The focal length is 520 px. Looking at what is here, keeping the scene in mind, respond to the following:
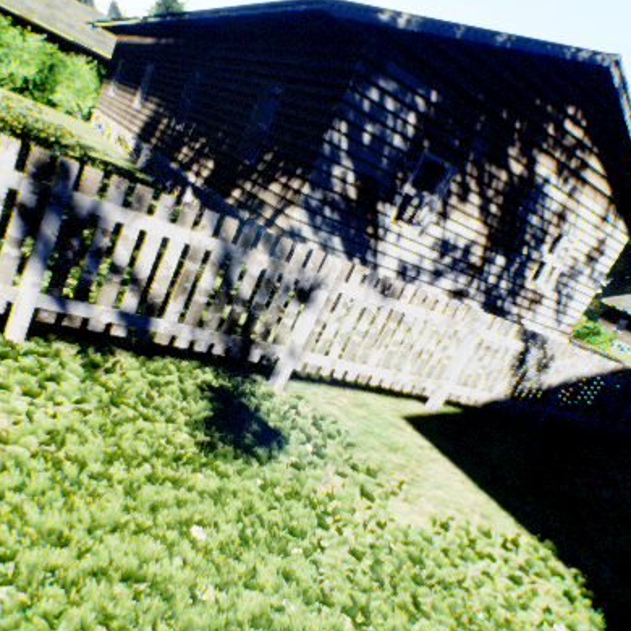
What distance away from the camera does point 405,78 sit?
29.6ft

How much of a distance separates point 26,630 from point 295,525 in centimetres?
172

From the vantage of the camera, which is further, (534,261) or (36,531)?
(534,261)

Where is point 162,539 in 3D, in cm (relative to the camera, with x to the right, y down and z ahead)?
(-79, 115, 260)

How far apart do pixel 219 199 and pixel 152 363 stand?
751cm

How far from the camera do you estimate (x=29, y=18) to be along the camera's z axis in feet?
80.1

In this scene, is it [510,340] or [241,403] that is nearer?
[241,403]

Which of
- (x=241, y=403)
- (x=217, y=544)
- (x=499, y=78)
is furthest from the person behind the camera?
(x=499, y=78)

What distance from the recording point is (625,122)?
11716 mm

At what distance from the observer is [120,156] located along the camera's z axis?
18.1 meters

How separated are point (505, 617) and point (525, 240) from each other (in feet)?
34.7

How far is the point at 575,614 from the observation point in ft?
12.5

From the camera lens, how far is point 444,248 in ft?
37.1

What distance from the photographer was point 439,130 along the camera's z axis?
9.89 metres

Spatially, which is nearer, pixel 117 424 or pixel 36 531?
pixel 36 531

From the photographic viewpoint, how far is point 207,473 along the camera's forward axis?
3.34 meters

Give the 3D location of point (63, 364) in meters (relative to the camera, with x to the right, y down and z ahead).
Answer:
(-1.88, 0.37, 3.74)

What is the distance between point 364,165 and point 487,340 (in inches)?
165

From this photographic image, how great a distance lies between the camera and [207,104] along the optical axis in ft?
43.3

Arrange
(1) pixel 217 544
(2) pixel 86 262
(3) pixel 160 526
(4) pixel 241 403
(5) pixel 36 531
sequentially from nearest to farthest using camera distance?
(5) pixel 36 531 < (3) pixel 160 526 < (1) pixel 217 544 < (2) pixel 86 262 < (4) pixel 241 403

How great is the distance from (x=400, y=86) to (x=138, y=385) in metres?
7.38

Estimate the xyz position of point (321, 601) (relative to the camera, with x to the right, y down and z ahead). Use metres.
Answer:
(0.02, 1.54, 2.79)

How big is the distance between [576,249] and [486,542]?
1155 centimetres
